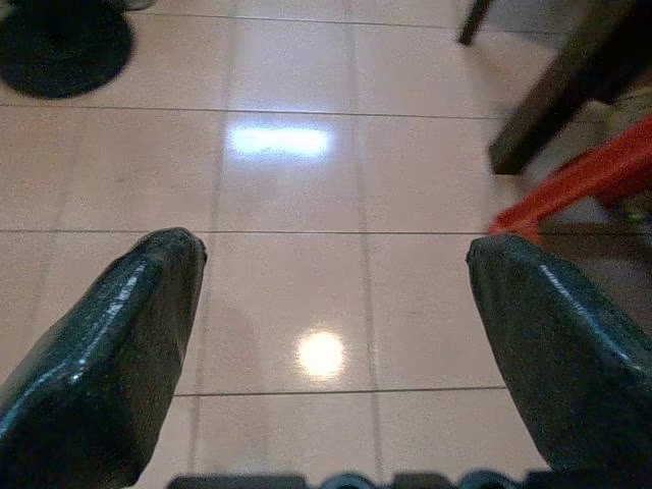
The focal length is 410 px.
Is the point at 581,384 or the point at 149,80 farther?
the point at 149,80

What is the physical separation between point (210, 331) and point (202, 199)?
0.28m

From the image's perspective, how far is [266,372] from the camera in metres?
0.70

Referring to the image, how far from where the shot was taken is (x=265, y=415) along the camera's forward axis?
666mm

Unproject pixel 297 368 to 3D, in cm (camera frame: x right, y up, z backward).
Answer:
(-4.9, -21.9, -70.7)

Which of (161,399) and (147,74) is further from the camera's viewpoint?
(147,74)

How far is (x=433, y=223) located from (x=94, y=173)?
70.7 centimetres

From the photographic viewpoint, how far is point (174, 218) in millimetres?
822

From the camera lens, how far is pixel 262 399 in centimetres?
67.7

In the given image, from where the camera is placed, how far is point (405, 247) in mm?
821

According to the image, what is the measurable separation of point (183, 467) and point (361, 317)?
371mm

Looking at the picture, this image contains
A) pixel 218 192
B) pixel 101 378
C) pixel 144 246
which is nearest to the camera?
pixel 101 378

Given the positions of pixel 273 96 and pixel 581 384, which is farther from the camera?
pixel 273 96

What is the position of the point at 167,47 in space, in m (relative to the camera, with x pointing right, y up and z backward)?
(-0.383, 0.465, -0.992)

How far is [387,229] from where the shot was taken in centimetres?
83.4

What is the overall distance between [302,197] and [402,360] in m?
0.37

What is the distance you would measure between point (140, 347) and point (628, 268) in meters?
1.02

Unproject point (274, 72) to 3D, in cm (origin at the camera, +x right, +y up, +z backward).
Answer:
(-12.3, 39.8, -98.0)

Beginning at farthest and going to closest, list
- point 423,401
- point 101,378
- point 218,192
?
point 218,192 > point 423,401 > point 101,378

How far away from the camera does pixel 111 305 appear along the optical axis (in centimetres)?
6.4

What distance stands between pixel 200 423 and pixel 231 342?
13.5 cm

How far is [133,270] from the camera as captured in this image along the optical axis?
72mm

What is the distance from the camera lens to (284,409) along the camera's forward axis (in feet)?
2.21
